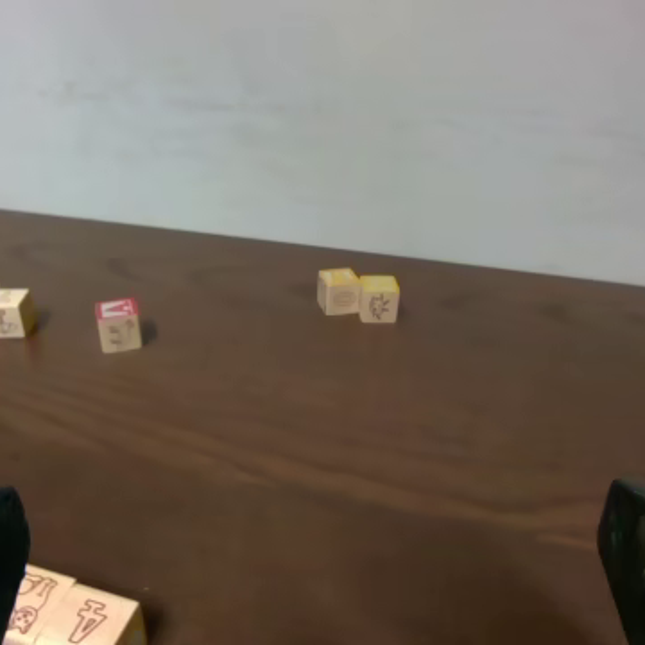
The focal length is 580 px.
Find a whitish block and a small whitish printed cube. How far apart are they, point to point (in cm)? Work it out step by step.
Whitish block: pixel (45, 584), depth ≈ 23.7 cm
Small whitish printed cube: pixel (97, 619), depth ≈ 22.4 cm
Offset across the image ≈ 2.7 cm
Depth offset = 23.7 - 22.4 = 1.3 cm
Distance = √(offset across the image² + depth offset²) = √(2.7² + 1.3²) = 3.0 cm
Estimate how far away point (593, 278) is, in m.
0.56
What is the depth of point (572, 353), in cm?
44.9
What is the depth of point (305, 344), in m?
0.45
